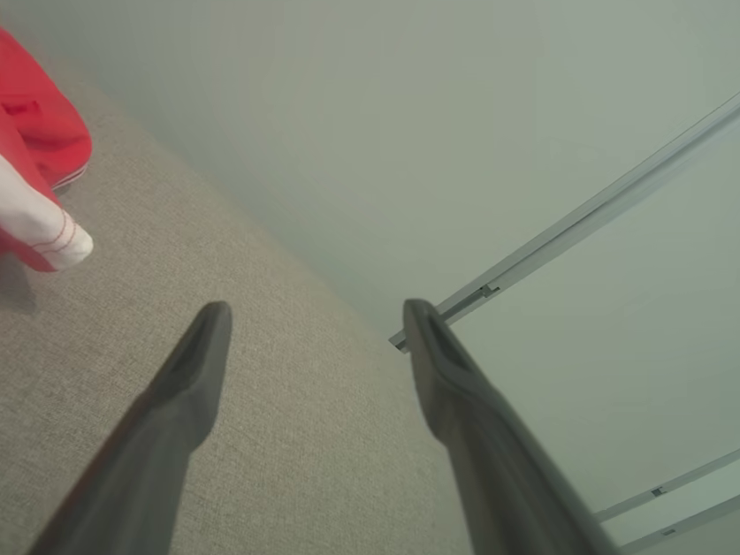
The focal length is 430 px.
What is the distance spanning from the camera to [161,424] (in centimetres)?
6.8

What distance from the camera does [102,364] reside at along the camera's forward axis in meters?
0.207

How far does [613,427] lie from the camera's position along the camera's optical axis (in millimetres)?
1214

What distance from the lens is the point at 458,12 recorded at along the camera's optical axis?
67.1 cm

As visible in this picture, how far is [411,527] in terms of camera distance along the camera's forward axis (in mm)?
340

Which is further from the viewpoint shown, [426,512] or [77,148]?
[426,512]

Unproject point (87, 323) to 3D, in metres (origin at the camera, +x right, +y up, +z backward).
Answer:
(-0.147, -0.024, -0.213)

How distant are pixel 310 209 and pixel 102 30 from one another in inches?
16.91

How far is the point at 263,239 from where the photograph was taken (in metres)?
0.478

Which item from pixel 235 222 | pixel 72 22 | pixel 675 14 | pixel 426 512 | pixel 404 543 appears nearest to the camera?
pixel 404 543

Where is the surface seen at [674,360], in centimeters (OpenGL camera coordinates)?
(73.0, -20.0, -110.6)

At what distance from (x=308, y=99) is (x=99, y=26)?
1.094ft

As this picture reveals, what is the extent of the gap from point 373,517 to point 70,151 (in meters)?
0.310

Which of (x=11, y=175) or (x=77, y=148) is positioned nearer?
(x=11, y=175)

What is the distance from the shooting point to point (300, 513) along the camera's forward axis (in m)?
0.258

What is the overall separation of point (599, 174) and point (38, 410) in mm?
905

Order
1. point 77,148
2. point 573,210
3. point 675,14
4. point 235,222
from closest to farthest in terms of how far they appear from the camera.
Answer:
point 77,148, point 235,222, point 675,14, point 573,210

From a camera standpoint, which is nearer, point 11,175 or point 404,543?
point 11,175

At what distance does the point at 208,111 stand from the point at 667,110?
2.564 feet

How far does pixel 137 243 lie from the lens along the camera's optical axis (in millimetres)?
283

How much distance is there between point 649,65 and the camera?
74.8cm

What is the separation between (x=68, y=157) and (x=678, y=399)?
1.414 meters

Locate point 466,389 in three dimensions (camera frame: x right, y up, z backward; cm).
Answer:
(1.7, -2.0, -7.8)
